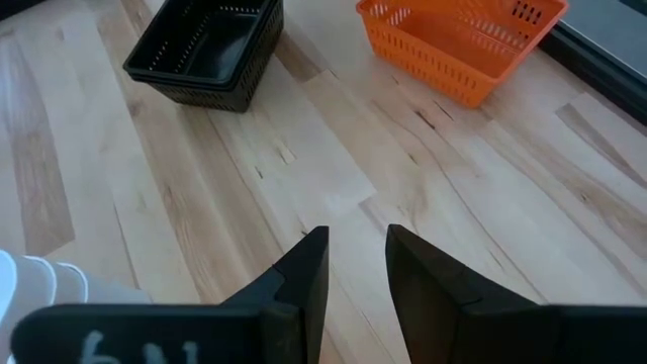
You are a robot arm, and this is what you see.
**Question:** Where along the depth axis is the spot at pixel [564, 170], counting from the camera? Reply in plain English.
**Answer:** The depth is 0.28 m.

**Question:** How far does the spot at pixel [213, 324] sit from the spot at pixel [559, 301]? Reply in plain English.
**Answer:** About 0.28 m.

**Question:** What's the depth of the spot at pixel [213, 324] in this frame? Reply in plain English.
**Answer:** The camera is 0.03 m from the spot at pixel [213, 324].

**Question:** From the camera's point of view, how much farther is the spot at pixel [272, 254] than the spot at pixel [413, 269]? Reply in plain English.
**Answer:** 0.20 m, approximately.

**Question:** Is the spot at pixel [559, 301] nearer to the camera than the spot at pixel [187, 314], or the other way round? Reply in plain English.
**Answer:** Going with the spot at pixel [187, 314].

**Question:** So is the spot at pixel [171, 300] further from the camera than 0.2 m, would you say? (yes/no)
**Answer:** Yes.

